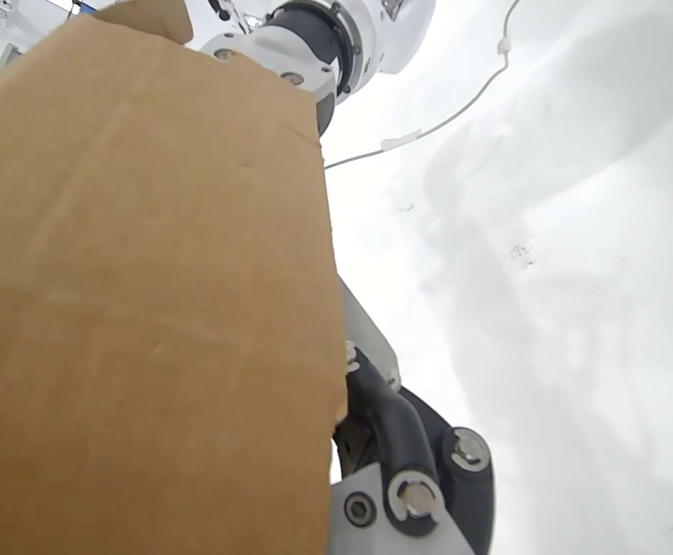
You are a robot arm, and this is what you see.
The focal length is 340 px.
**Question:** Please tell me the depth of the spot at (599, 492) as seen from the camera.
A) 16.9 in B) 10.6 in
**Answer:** B

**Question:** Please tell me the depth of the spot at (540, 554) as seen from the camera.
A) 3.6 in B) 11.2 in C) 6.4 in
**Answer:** B

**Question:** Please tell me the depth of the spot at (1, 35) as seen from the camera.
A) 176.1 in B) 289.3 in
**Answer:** A

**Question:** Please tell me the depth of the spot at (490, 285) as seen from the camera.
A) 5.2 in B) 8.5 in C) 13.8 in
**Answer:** C

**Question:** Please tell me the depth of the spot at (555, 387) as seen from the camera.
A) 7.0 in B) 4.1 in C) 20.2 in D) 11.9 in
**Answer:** D

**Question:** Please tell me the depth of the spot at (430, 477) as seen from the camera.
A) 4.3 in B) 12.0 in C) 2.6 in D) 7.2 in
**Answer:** C

